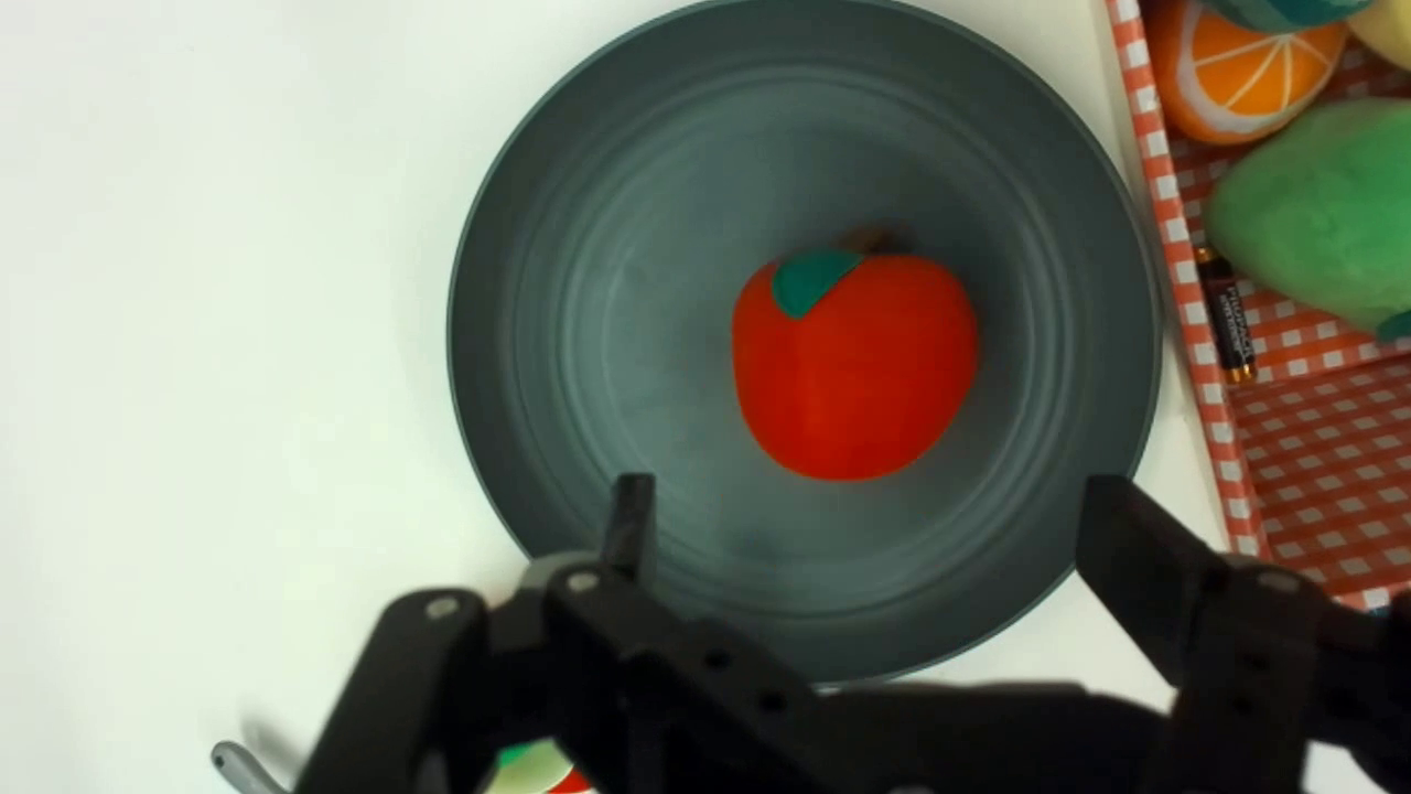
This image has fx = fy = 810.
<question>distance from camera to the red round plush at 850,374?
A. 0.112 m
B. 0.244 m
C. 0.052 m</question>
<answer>B</answer>
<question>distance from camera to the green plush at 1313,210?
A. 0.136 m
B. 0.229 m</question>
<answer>B</answer>
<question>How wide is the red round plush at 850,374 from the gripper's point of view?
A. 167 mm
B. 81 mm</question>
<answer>B</answer>
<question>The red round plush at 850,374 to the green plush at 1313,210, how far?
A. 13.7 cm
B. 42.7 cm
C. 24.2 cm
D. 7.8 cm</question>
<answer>A</answer>
